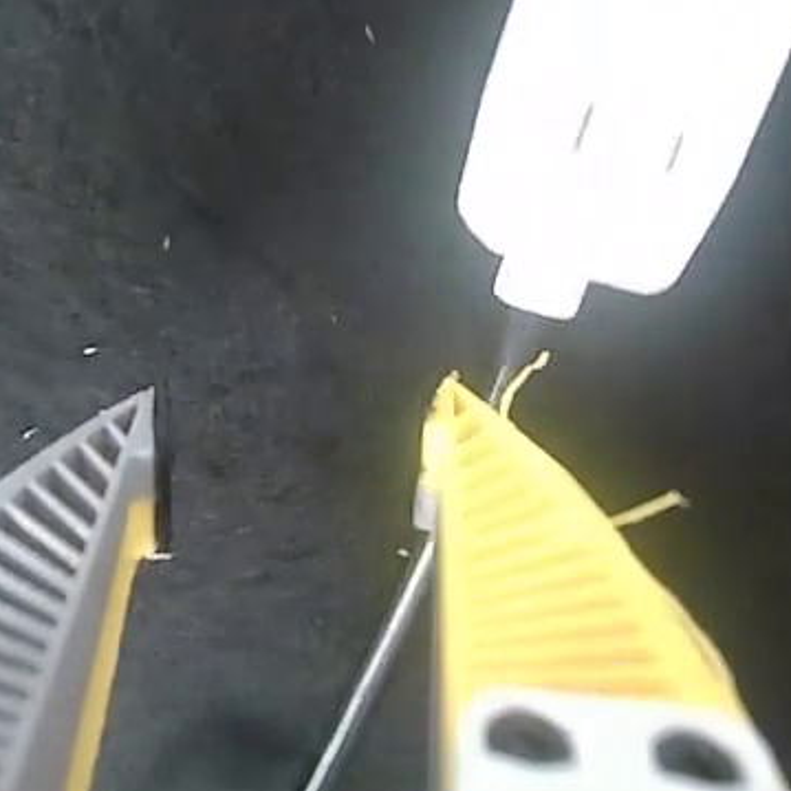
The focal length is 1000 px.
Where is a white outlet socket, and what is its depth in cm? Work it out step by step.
Pixel: (648, 64)
Endpoints: (499, 44), (756, 129)
Span in pixels = √((756 - 499)² + (129 - 44)²) = 271 px
Actual span ≈ 3.3 cm
Distance from the camera = focal length · actual span / span in pixels = 1000 · 3.3 / 271 = 12.2 cm
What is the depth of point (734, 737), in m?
0.07
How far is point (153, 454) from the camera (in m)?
0.11
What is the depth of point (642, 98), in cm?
12.1
